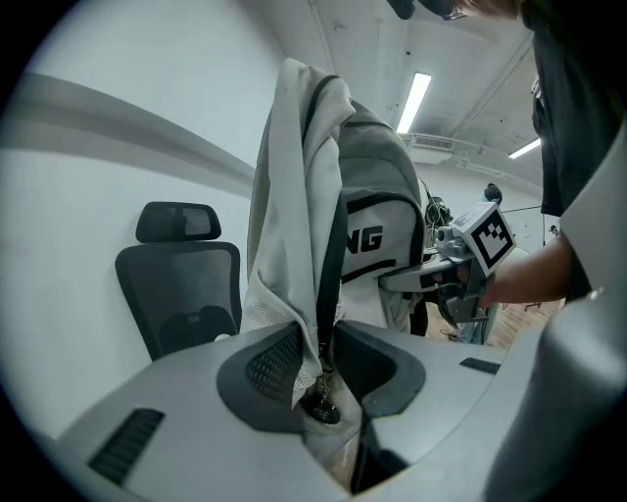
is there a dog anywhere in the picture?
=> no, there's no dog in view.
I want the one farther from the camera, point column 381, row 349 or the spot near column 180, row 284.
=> spot near column 180, row 284
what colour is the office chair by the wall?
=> black
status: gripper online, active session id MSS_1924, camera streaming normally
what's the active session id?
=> the active session id is MSS_1924.
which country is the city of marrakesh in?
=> morocco
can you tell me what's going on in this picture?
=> a wrist or gripper camera is looking at a pale backpack held up close in an office-like room, with a person on the right holding a device that has a square black-and-white marker on it.
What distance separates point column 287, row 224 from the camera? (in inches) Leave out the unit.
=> 3.7
